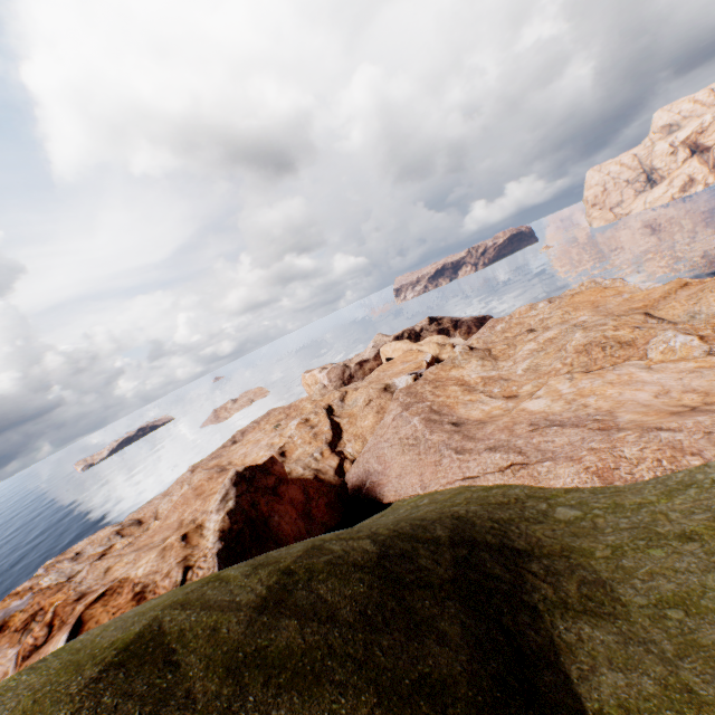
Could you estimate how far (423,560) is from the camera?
38.1 ft

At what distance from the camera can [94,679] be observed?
22.3 ft

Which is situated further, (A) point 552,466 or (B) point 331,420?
(B) point 331,420

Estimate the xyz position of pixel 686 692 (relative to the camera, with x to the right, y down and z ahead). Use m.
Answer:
(6.98, 7.10, 7.58)

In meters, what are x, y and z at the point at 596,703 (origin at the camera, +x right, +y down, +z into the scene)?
(5.09, 7.37, 7.62)

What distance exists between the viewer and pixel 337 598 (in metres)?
9.34

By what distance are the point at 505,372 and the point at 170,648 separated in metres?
38.7

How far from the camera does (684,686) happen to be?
25.3ft

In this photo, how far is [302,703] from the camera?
6754 millimetres

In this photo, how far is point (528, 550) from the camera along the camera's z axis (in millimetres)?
13266

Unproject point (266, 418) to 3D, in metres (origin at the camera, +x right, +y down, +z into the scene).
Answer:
(-20.15, 13.48, 79.12)

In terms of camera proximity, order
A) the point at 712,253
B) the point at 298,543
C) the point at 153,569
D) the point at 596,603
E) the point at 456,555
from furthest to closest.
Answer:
1. the point at 712,253
2. the point at 153,569
3. the point at 298,543
4. the point at 456,555
5. the point at 596,603

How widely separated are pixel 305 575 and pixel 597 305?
156ft

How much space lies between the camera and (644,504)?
51.0 ft

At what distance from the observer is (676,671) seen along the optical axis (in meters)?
8.02

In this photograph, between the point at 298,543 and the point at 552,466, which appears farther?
the point at 552,466

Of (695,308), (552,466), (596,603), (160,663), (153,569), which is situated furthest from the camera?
(695,308)

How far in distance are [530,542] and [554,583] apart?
283 centimetres

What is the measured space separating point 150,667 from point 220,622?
146 cm

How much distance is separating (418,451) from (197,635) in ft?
85.3

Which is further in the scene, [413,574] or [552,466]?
[552,466]

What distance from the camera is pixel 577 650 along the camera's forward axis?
882cm

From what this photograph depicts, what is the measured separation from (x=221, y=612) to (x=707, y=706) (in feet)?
34.3
